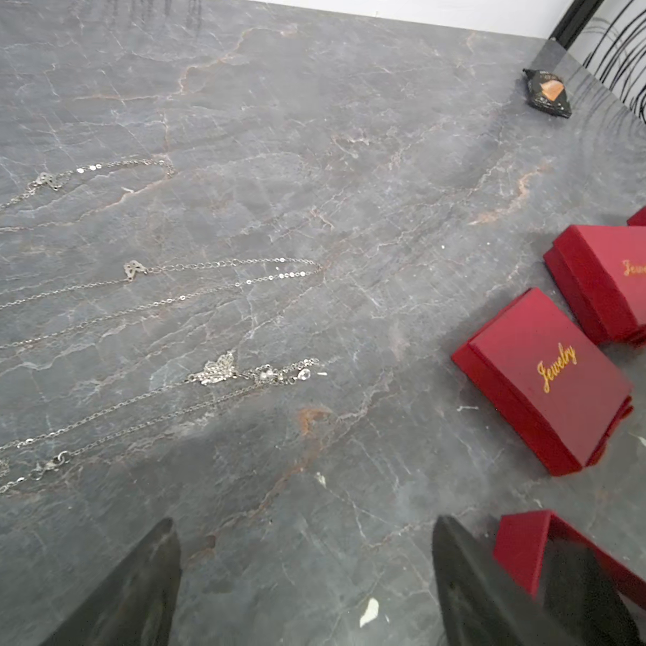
Prompt: how far forward must the claw go to be level with the red jewelry box seen at [547, 378]
Measure in meters.
Response: 0.118

Prompt: My fingers vs the red jewelry box seen at [547, 378]: how far apart, left to right? Measure in meters. Count right as positive.
Response: 0.146

